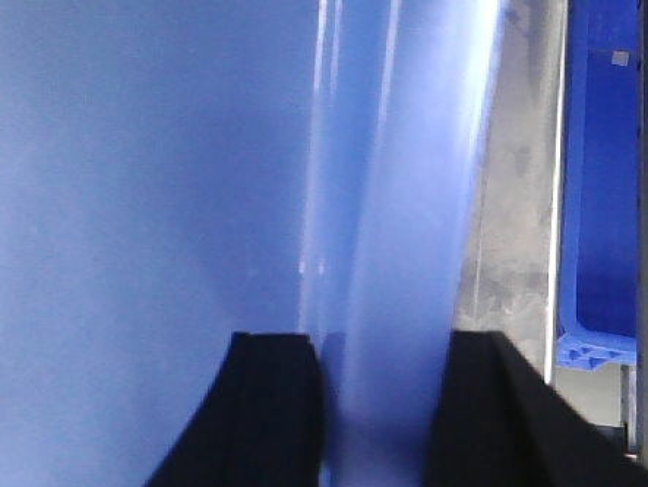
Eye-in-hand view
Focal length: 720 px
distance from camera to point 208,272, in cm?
21.1 cm

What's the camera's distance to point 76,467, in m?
0.207 m

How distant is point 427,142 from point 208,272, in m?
0.129 m

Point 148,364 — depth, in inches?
8.2 in

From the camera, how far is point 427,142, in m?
0.092 m

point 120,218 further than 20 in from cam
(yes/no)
No

